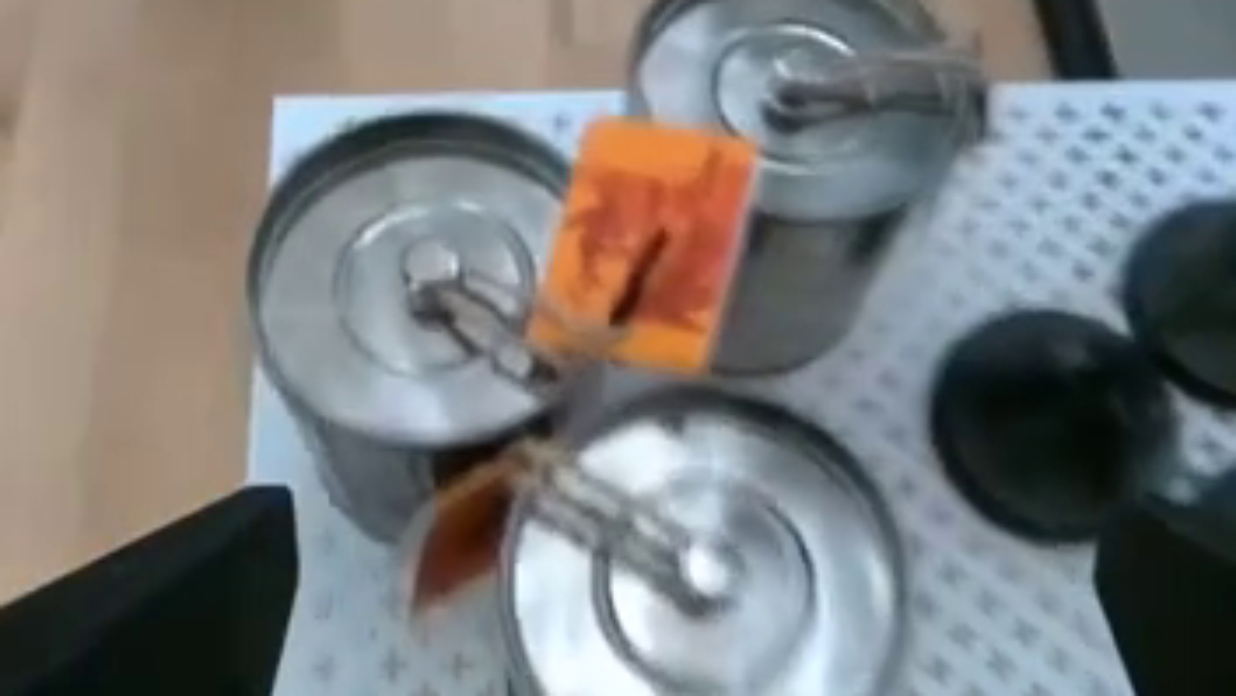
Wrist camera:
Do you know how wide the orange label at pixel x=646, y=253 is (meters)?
0.035 m.
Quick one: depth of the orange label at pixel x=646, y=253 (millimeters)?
218 mm.
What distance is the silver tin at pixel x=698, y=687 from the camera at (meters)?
0.202 m.
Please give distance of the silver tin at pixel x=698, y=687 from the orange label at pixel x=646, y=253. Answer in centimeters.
8.0 cm.
